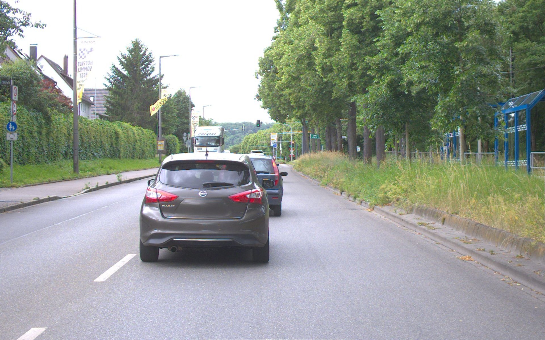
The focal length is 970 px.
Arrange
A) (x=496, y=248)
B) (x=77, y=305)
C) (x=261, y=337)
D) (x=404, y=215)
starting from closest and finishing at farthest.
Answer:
(x=261, y=337) < (x=77, y=305) < (x=496, y=248) < (x=404, y=215)

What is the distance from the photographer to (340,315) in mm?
9248

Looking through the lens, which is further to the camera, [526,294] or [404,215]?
[404,215]

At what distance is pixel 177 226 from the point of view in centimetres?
1249

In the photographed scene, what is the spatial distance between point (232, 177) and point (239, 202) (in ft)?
1.30

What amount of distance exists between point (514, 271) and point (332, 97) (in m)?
48.1

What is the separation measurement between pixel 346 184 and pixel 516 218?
81.8 ft

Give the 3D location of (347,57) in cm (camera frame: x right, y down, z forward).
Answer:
(315, -445, 4009)

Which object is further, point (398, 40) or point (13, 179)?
point (13, 179)

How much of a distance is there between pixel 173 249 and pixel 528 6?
189 ft

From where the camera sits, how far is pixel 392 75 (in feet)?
111

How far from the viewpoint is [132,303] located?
10.0 m

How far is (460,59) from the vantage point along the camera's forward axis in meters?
25.5

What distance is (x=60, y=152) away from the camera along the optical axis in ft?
176

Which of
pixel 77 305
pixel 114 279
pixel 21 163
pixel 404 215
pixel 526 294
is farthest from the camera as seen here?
pixel 21 163

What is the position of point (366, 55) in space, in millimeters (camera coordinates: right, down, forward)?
(3874, -4500, 39560)

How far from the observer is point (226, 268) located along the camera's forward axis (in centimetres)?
1292

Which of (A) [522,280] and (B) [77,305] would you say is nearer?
(B) [77,305]

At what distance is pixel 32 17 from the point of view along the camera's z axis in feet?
86.7

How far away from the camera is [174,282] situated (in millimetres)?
11506

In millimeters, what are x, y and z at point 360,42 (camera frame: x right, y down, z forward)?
(3630, -4973, 39223)

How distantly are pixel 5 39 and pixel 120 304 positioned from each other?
1999 centimetres

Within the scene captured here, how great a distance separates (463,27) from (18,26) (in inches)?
468
